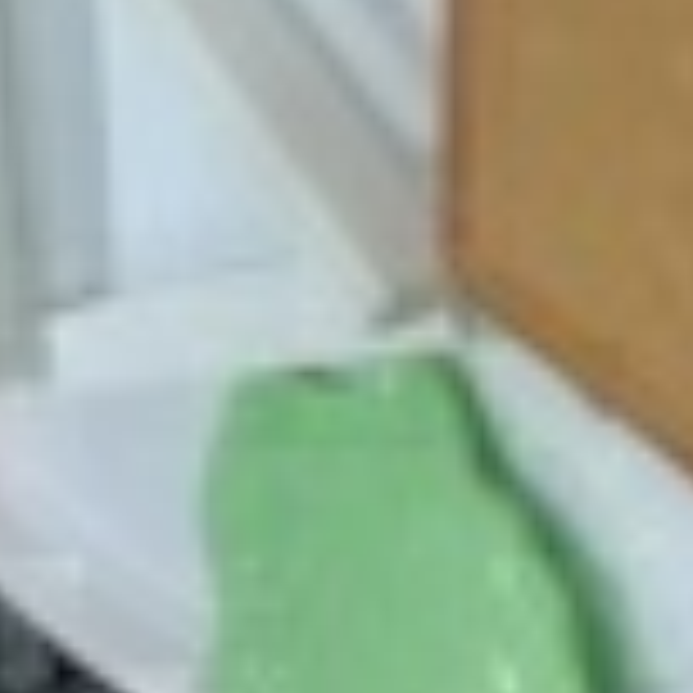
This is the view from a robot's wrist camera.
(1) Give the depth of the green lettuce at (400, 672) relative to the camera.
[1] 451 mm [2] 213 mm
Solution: 2
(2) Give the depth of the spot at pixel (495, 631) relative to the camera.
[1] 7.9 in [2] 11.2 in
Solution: 1
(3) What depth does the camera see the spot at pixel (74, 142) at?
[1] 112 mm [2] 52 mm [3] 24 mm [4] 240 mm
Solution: 4
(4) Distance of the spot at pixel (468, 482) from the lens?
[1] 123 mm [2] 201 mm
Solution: 2
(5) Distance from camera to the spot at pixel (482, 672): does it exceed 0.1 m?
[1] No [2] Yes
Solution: 2
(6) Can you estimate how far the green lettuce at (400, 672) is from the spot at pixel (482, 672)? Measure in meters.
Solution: 0.014 m
